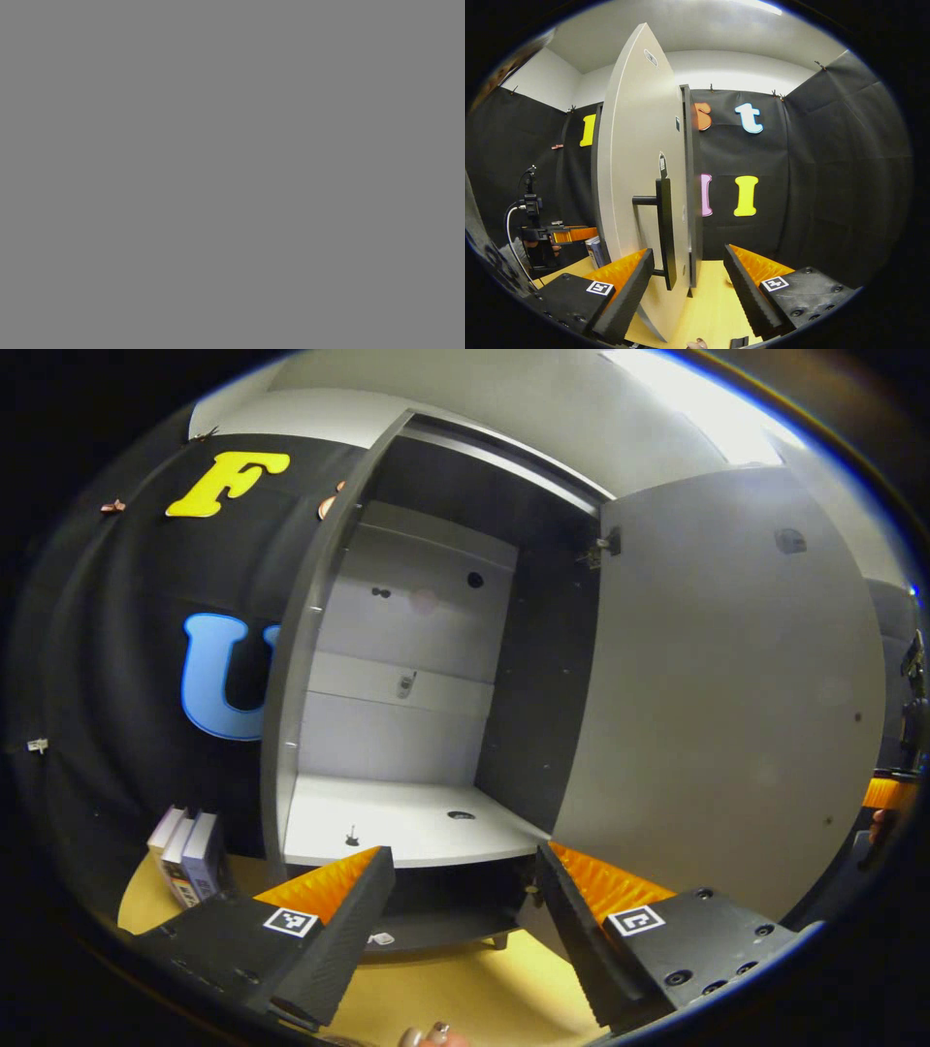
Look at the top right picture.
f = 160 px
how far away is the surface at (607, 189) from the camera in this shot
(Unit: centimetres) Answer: 12.0 cm
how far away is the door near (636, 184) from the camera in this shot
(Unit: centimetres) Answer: 16.6 cm
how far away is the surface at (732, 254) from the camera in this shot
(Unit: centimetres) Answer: 12.1 cm
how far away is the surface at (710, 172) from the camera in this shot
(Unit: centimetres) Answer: 98.5 cm
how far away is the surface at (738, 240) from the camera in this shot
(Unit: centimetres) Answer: 94.7 cm
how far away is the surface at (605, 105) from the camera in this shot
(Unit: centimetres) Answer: 12.5 cm
